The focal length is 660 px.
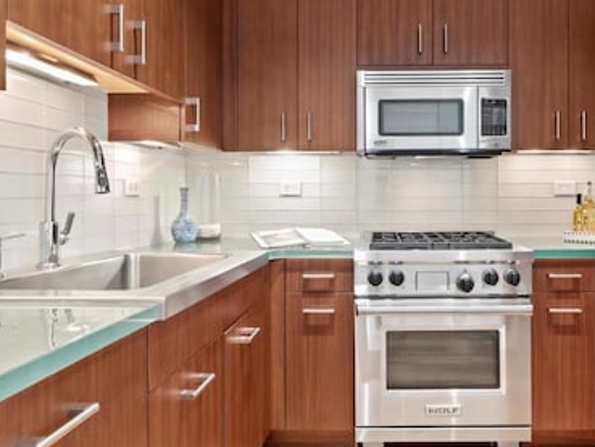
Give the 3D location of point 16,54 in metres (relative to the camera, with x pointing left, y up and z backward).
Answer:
(0.71, 0.43, -1.77)

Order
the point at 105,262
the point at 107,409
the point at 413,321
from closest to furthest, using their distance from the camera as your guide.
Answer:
the point at 107,409
the point at 105,262
the point at 413,321

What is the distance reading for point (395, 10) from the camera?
120 inches

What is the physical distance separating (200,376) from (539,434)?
1.67 metres

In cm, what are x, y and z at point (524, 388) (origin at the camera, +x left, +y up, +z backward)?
(-96, -70, -269)

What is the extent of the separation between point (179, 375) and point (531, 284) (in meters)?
1.63

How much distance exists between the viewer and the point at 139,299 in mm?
1386

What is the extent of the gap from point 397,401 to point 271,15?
1.86 meters

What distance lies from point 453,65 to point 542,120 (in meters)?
0.50

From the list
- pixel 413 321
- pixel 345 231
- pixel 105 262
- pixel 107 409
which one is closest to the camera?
pixel 107 409

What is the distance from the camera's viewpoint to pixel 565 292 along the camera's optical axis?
105 inches

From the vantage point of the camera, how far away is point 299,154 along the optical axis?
3.37 m

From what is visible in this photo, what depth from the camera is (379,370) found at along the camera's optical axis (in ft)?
9.04

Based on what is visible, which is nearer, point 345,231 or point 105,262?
point 105,262

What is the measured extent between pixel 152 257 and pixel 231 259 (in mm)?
393

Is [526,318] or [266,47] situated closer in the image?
[526,318]

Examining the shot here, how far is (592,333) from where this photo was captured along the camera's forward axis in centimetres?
267

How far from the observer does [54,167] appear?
1950 millimetres

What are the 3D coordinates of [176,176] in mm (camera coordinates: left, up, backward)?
(589, 234, -3343)

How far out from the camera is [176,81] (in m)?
2.48

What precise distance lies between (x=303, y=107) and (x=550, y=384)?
1685 millimetres

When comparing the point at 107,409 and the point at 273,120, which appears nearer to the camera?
the point at 107,409

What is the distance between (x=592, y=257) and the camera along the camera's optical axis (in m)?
2.65
